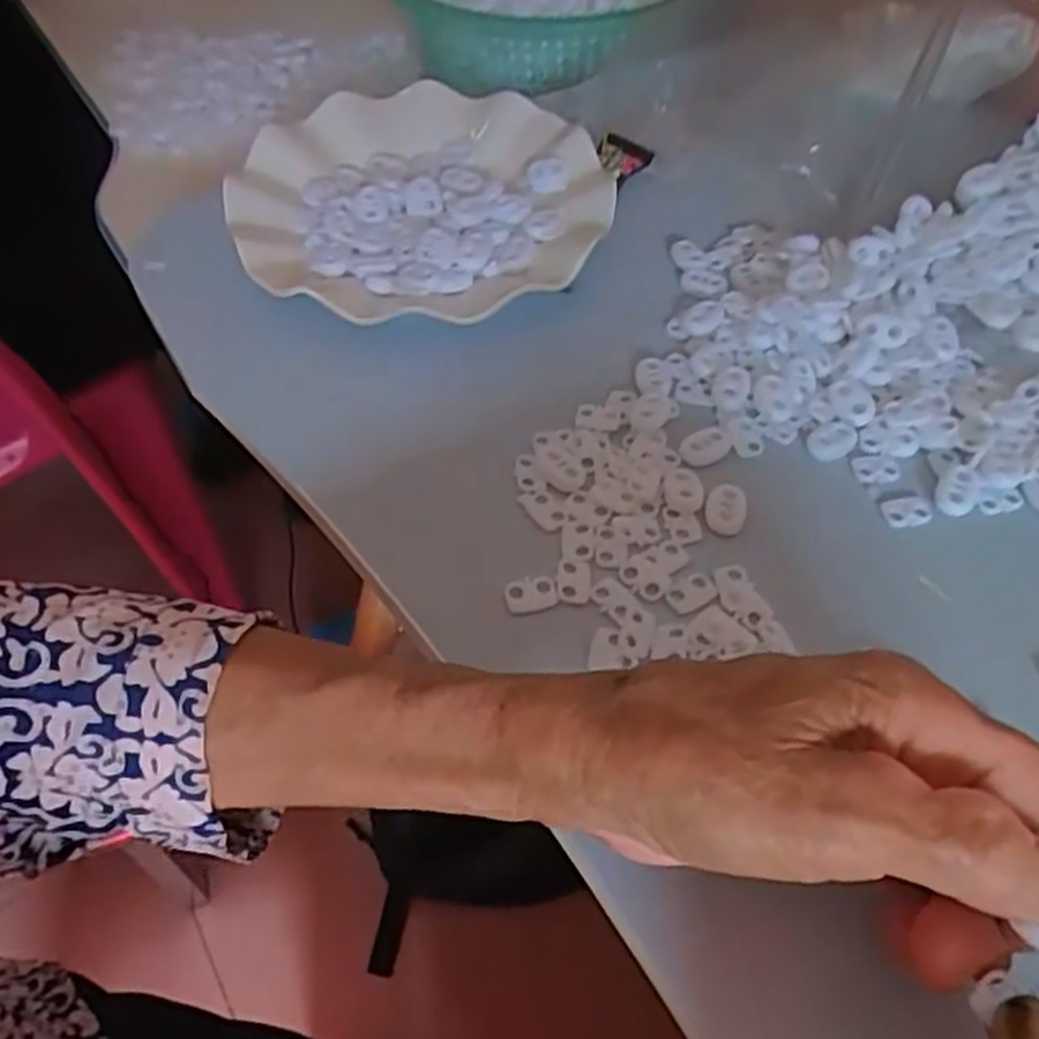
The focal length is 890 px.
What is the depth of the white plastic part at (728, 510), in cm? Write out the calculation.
Edge pixels: (725, 483), (725, 536)
Actual size ~ 2.0 cm
Apparent size = 536 - 483 = 53 px
Distance from the camera = focal length * actual size / apparent size = 890 * 2.0 / 53 = 33.6 cm
